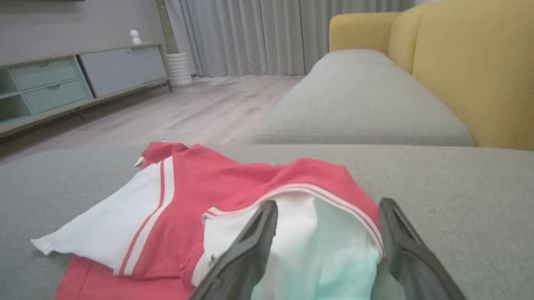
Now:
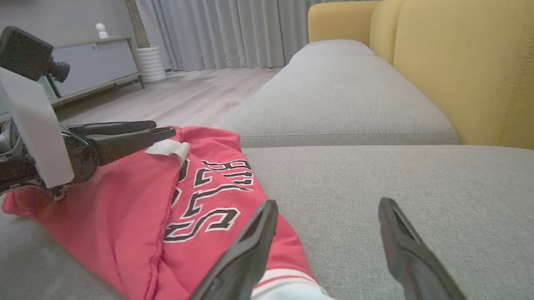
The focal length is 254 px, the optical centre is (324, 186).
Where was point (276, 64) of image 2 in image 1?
[297, 72]
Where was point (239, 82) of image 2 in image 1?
[261, 88]
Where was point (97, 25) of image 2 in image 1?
[131, 31]
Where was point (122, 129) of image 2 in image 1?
moved
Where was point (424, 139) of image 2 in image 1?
[441, 142]
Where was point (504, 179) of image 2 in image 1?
[513, 174]
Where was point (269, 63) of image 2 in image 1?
[289, 71]
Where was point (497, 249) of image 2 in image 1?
[502, 224]
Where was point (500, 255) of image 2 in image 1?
[504, 229]
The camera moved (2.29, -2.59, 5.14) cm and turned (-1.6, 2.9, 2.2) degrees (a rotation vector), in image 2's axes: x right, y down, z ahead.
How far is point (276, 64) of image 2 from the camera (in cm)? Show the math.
Same point in image 1: (297, 72)
Lens distortion: small
With the camera's turn undone = (297, 72) rotated by (1.6, -2.9, -2.2) degrees = (279, 64)
Shift in x = 279 − 276 = 3 px, too small to triangulate
Depth ≈ 341.8 cm
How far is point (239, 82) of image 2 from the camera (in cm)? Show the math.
Same point in image 1: (261, 88)
Lens distortion: small
With the camera's turn undone = (261, 88) rotated by (1.6, -2.9, -2.2) degrees = (242, 81)
Shift in x = 242 − 239 = 3 px, too small to triangulate
Depth ≈ 267.6 cm
